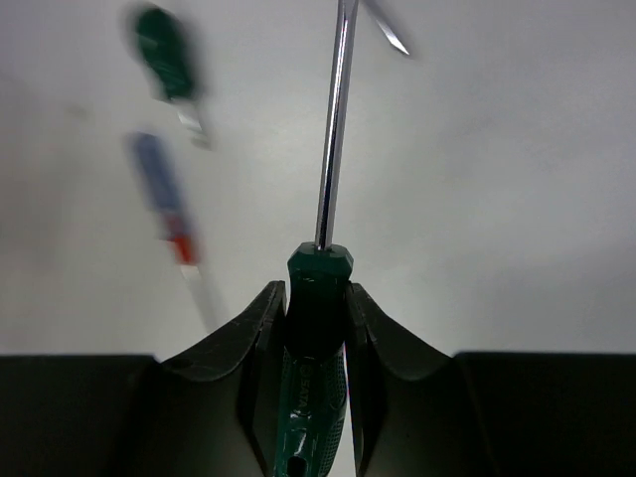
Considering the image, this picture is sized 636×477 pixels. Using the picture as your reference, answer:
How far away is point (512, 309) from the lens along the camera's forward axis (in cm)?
22.1

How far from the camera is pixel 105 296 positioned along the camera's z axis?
0.32 metres

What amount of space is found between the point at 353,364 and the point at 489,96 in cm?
16.9

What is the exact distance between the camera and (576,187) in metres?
0.20

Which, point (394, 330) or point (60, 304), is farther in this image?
point (60, 304)

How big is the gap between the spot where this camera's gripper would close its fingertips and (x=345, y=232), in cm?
10.0

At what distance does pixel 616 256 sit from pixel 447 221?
85 millimetres

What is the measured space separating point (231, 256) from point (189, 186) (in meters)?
0.06

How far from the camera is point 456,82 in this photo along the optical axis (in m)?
0.21

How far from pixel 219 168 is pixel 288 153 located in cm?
5.2

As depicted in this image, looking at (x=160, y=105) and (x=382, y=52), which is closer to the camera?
(x=382, y=52)

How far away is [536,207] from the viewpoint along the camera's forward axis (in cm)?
20.7

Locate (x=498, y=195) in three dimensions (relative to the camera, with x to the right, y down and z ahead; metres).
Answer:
(0.100, -0.023, 0.212)

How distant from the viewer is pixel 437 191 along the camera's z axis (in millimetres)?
222

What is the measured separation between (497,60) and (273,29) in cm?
12.9

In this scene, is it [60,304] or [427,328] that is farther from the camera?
[60,304]

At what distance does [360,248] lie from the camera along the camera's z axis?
0.24 meters

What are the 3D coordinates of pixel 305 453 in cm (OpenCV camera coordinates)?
(-0.3, 7.1, 12.8)

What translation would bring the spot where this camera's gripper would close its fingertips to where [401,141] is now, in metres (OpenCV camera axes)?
(0.050, -0.075, 0.075)

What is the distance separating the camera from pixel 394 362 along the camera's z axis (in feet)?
0.24

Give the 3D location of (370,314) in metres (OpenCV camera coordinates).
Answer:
(0.015, 0.021, 0.107)

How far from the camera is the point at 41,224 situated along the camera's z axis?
1.090ft

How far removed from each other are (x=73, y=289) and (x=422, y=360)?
0.35 m

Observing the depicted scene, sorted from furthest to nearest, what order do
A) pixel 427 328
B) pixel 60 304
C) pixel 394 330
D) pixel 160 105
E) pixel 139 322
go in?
pixel 60 304 > pixel 139 322 > pixel 160 105 > pixel 427 328 > pixel 394 330

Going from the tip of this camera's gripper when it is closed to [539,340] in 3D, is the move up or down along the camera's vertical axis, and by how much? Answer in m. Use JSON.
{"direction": "down", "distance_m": 0.038}

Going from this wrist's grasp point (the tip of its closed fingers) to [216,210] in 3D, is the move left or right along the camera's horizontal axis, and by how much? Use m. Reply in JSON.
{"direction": "left", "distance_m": 0.068}

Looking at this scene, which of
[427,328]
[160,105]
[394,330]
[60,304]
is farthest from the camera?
[60,304]
